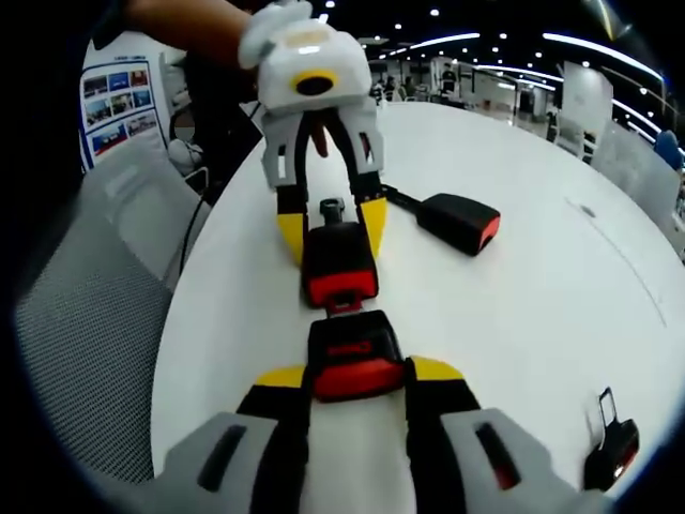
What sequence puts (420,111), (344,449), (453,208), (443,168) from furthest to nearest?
1. (420,111)
2. (443,168)
3. (453,208)
4. (344,449)

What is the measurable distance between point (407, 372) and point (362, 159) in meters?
0.143

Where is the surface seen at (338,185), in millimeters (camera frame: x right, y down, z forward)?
(-17, -106, 300)

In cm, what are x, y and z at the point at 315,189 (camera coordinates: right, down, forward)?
(-5.0, -10.2, 30.0)

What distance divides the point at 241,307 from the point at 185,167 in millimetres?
1809

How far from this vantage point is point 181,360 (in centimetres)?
13.0

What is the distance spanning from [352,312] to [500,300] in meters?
0.111

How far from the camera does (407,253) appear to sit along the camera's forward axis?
188mm

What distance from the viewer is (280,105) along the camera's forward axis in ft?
0.345

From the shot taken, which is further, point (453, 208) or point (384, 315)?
point (453, 208)

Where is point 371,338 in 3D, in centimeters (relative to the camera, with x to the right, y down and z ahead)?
(1.1, 4.0, 11.2)

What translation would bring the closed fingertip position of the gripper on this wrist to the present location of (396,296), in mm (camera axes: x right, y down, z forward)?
(28, -38, 33)

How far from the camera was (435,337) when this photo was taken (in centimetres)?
13.1

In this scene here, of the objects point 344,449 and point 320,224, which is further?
point 320,224

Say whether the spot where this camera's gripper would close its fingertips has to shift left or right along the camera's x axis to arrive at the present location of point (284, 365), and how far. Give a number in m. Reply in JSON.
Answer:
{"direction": "left", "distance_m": 0.046}

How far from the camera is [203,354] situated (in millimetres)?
134

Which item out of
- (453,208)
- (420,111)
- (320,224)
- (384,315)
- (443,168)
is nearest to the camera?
(384,315)

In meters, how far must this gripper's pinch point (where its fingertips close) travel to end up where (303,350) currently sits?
0.036

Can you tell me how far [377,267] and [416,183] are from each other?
164 millimetres

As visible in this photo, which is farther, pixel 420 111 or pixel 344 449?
pixel 420 111

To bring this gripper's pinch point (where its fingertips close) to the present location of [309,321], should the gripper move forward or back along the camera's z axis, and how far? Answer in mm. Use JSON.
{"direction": "forward", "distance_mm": 25}

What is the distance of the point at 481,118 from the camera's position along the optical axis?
0.815m

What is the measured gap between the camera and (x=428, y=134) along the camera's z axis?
49.5 centimetres

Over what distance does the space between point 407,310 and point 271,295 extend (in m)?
0.105

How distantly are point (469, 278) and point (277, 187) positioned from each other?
163 millimetres

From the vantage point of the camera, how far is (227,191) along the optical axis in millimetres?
361

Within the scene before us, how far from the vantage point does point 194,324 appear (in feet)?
0.509
